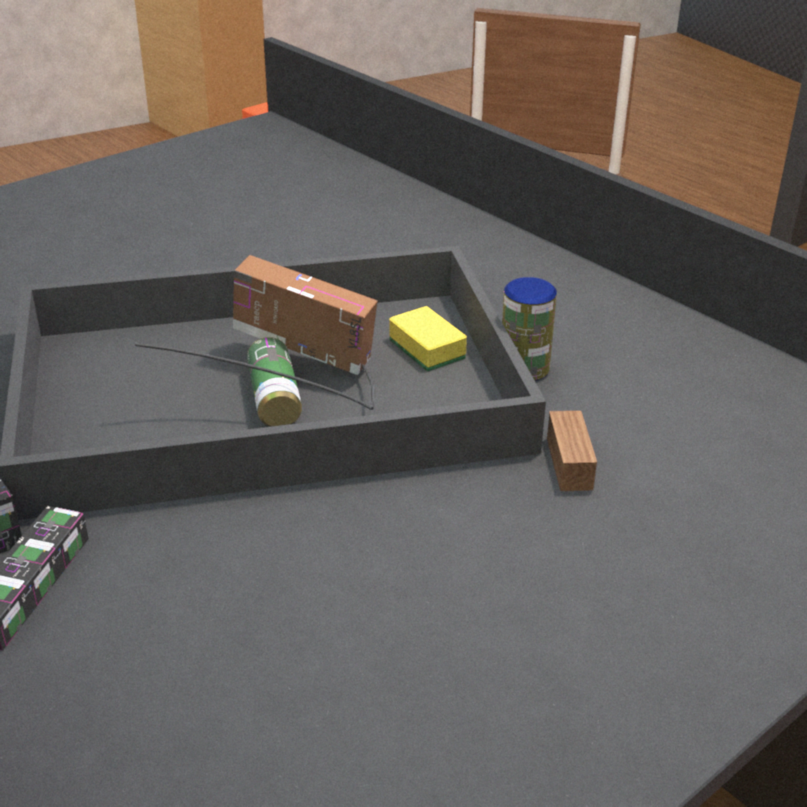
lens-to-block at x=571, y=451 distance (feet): 4.2
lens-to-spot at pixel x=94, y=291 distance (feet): 5.0
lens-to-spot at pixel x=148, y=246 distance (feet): 5.8
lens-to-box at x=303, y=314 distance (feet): 4.7
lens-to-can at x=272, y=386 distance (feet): 4.4
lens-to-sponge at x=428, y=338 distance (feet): 4.9
